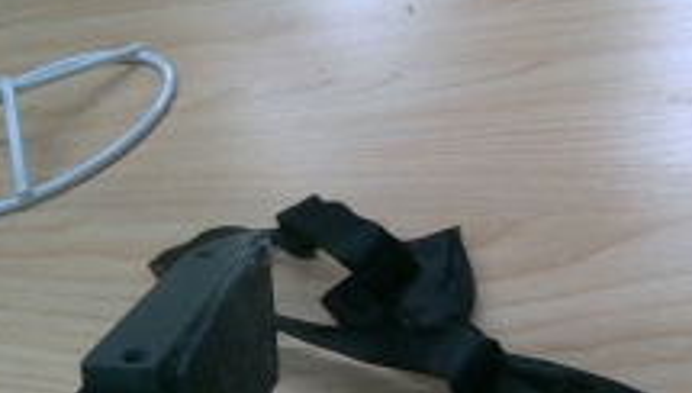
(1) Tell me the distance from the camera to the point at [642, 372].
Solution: 0.168 meters.
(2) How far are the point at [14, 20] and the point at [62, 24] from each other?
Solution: 0.055 meters.
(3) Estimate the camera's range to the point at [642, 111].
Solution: 0.246 meters.
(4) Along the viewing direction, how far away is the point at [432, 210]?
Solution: 0.241 meters.
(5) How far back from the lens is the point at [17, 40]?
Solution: 0.496 meters.
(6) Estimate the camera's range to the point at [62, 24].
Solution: 0.498 meters.
